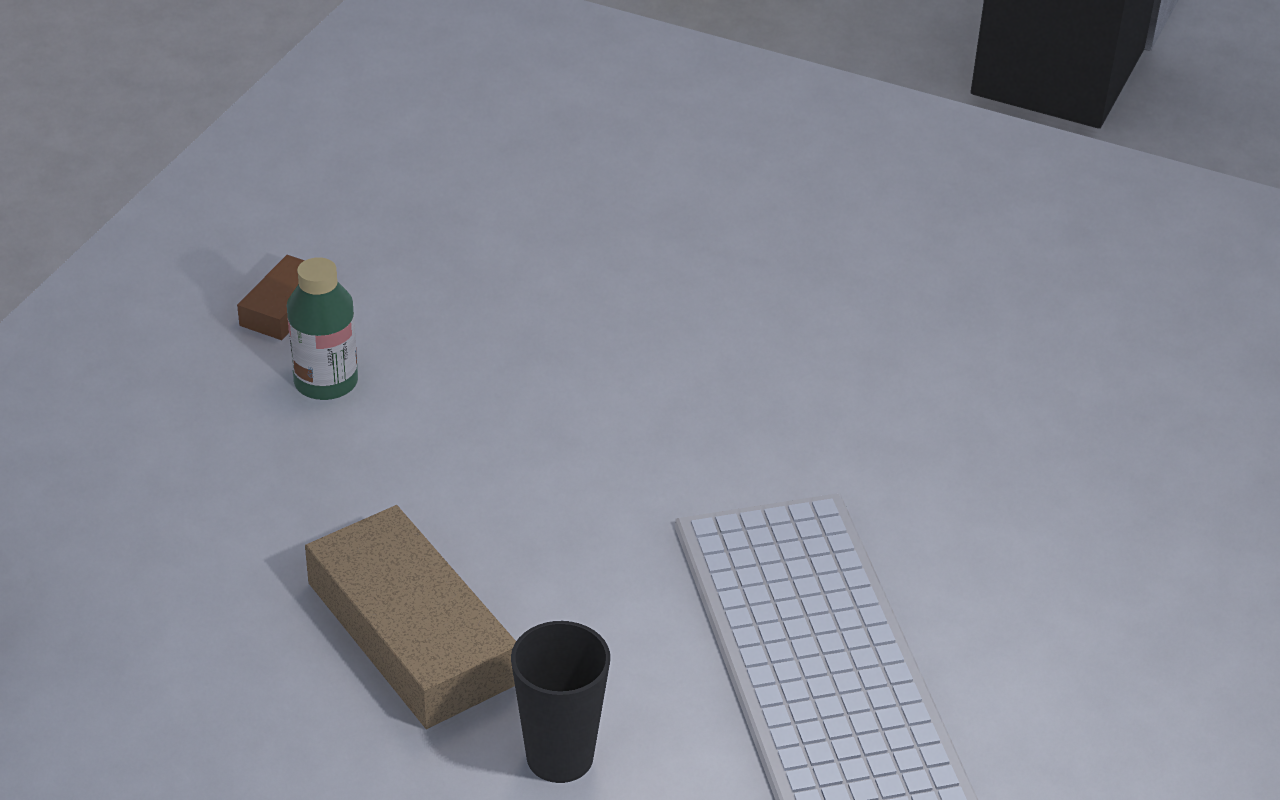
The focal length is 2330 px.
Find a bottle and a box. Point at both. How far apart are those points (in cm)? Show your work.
Bottle: pixel (322, 332), depth ≈ 181.8 cm
Box: pixel (411, 615), depth ≈ 163.3 cm
Offset in the image plane ≈ 22.1 cm
Depth offset = 181.8 - 163.3 = 18.5 cm
Straight-line distance = √(offset in the image plane² + depth offset²) = √(22.1² + 18.5²) = 28.8 cm
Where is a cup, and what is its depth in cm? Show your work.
Position in the image: (560, 714)
Edges: (561, 621), (561, 782)
Size in the image = 782 - 621 = 161 px
Physical size ≈ 11.1 cm
Distance from the camera = focal length · physical size / size in the image = 2330 · 11.1 / 161 = 160.6 cm
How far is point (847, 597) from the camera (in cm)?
169.2
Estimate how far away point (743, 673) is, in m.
1.638
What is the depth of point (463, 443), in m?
1.830
